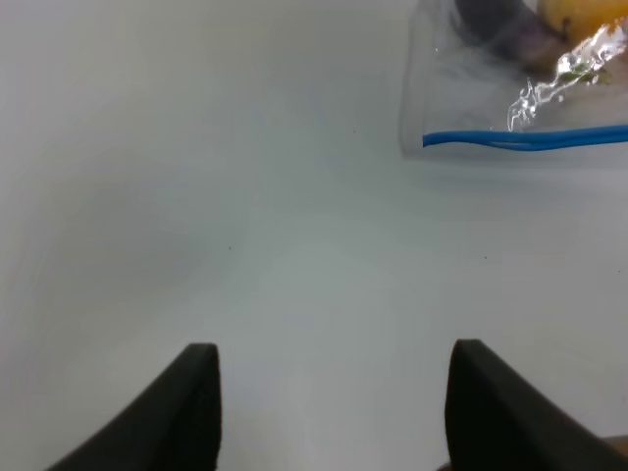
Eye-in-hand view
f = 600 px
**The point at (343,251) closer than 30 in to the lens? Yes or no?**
Yes.

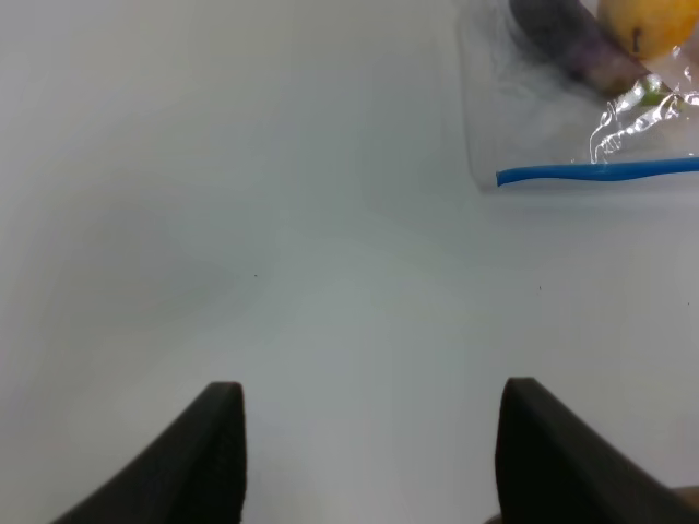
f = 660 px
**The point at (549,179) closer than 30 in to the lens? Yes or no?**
Yes.

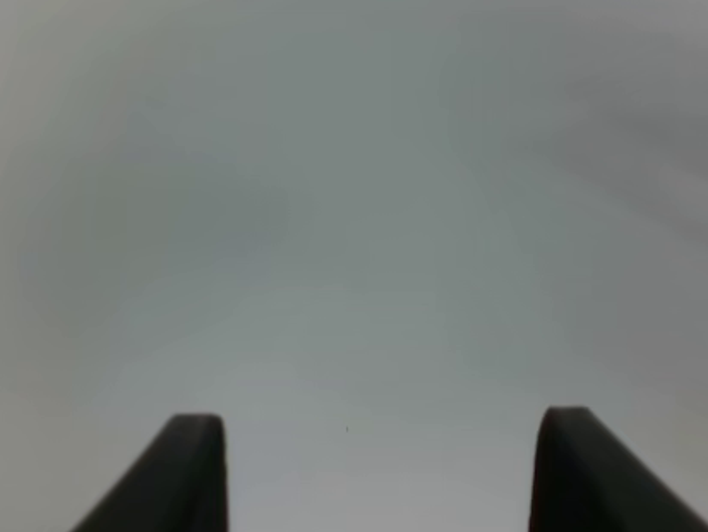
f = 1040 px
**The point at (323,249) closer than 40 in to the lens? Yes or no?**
Yes.

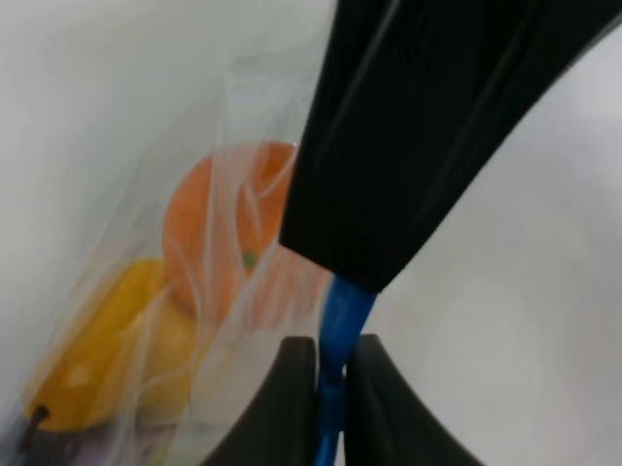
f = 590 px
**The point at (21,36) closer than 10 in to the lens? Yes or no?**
No.

